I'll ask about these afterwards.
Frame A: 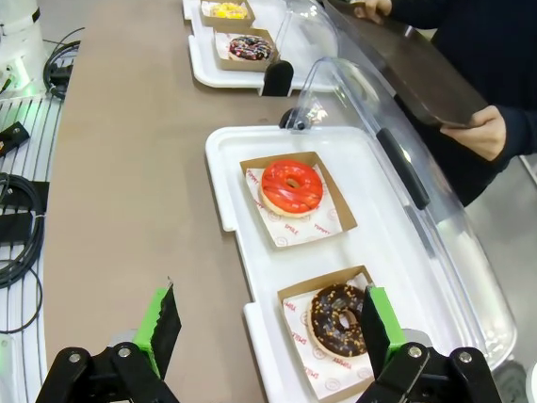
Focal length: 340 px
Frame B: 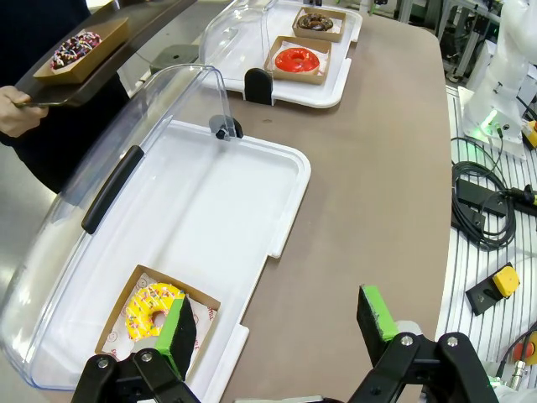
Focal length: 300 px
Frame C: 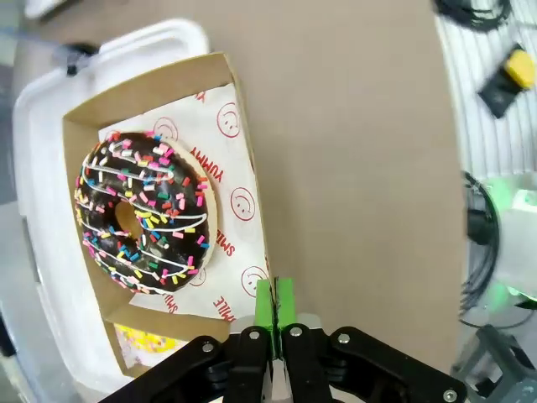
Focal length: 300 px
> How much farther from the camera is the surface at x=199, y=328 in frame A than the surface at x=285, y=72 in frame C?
8.9 cm.
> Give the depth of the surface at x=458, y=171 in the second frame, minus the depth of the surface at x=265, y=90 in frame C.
36.2 cm.
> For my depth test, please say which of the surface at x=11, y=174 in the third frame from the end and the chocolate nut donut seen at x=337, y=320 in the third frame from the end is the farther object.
The surface at x=11, y=174 in the third frame from the end.
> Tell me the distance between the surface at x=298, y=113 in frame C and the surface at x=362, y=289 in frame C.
Approx. 19.2 cm.
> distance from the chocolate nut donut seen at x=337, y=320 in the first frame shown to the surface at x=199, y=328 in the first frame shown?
Approx. 16.1 cm.
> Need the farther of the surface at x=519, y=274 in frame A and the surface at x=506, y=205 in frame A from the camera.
The surface at x=506, y=205 in frame A.
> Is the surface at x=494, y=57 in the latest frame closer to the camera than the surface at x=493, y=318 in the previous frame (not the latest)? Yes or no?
Yes.
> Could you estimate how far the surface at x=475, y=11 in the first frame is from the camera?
Approx. 49.7 cm.
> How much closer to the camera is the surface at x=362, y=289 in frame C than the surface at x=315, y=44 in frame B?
33.5 cm.
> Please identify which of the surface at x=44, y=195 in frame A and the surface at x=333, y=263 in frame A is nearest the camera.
The surface at x=333, y=263 in frame A.
